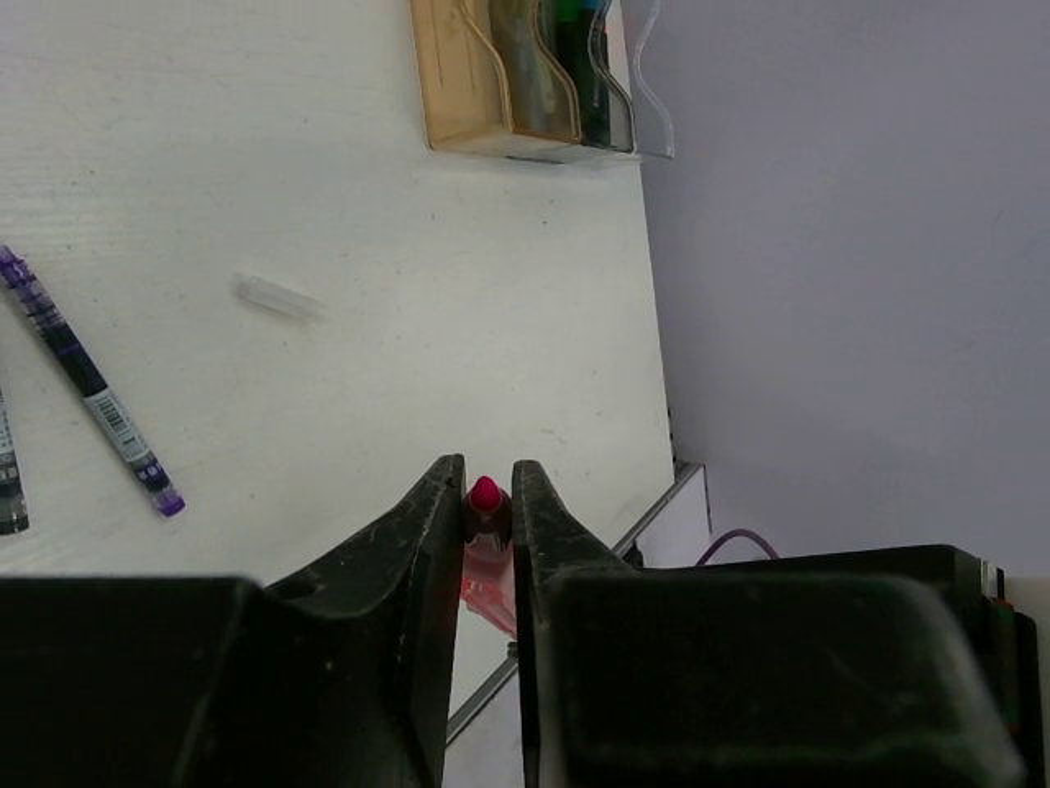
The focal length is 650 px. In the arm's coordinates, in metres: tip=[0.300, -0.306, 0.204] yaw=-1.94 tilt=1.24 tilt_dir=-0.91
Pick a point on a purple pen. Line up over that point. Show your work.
Purple pen: at (107, 411)
Where the gripper would land: (121, 457)
Error right in the picture ~ -0.006 m
Error up in the picture ~ 0.017 m
Picture right, in the arm's axes = (cos(yaw), sin(yaw)) = (cos(-1.94), sin(-1.94)) = (-0.361, -0.933)
Picture up, in the arm's axes = (-sin(yaw), cos(yaw)) = (0.933, -0.361)
Move = error right * picture right + error up * picture up = -0.006 * (-0.361, -0.933) + 0.017 * (0.933, -0.361) = (0.018, -0.001) m
Target = tip + move = (0.300, -0.306) + (0.018, -0.001) = (0.318, -0.307) m
Length of the move = sqrt(0.018**2 + (-0.001)**2) = 0.018 m
Lined up already (within 0.02 m)? 0.018 < 0.02, so yes
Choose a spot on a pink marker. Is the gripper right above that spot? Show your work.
Pink marker: at (486, 591)
Where the gripper would land: (121, 457)
Error right in the picture ~ 0.005 m
Error up in the picture ~ -0.029 m
Picture right, in the arm's axes = (cos(yaw), sin(yaw)) = (cos(-1.94), sin(-1.94)) = (-0.361, -0.933)
Picture up, in the arm's axes = (-sin(yaw), cos(yaw)) = (0.933, -0.361)
Move = error right * picture right + error up * picture up = 0.005 * (-0.361, -0.933) + (-0.029) * (0.933, -0.361) = (-0.029, 0.006) m
Target = tip + move = (0.300, -0.306) + (-0.029, 0.006) = (0.271, -0.300) m
Length of the move = sqrt((-0.029)**2 + 0.006**2) = 0.030 m
Lined up (within 0.02 m)? 0.030 >= 0.02, so no
